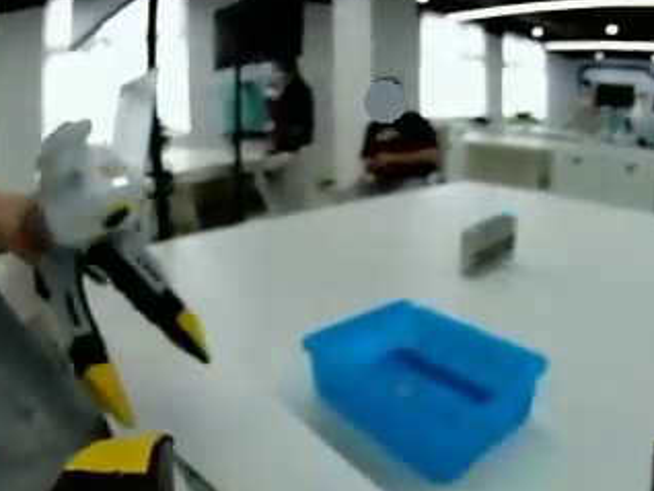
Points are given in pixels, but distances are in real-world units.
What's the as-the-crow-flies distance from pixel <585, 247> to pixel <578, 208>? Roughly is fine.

33cm.

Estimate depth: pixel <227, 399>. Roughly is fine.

37cm.

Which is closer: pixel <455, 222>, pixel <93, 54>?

Pixel <455, 222>.

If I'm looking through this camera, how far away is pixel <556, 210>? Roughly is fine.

95cm.

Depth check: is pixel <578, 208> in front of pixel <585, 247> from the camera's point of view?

No.

